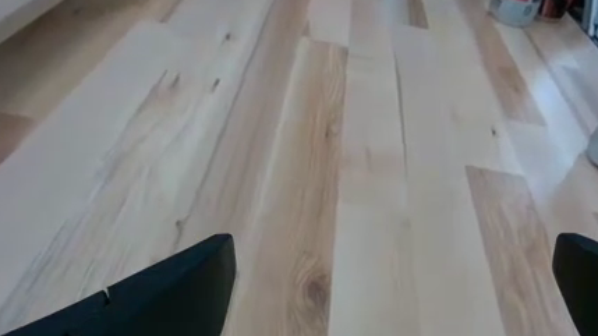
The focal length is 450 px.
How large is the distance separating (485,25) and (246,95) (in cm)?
32.9

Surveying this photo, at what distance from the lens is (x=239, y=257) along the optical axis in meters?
0.221

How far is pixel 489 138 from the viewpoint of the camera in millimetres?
329

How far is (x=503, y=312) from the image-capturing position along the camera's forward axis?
21.4cm

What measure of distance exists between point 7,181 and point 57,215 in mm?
35

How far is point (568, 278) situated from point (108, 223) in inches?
7.88

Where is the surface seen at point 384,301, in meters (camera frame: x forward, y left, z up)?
(0.212, -0.041, -0.064)

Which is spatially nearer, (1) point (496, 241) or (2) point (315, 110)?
(1) point (496, 241)

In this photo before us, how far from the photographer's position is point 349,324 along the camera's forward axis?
20.1 centimetres

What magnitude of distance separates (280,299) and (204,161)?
100 millimetres

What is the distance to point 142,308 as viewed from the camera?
72 mm

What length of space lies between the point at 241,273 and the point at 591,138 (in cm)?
28.5

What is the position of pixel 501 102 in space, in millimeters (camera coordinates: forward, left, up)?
(373, -174, 57)

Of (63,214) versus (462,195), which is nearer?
(63,214)

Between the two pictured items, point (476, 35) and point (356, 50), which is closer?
point (356, 50)

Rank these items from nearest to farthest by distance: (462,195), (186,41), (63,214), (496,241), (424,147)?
1. (63,214)
2. (496,241)
3. (462,195)
4. (424,147)
5. (186,41)

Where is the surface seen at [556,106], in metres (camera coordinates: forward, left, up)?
(0.384, -0.234, 0.056)

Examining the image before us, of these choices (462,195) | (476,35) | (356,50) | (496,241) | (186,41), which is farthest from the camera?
(476,35)

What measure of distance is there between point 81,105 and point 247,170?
11.2 cm

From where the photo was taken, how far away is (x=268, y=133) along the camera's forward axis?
0.296 meters

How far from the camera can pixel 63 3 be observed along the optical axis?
385mm

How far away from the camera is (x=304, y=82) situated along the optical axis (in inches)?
13.72

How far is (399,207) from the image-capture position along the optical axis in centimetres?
26.1
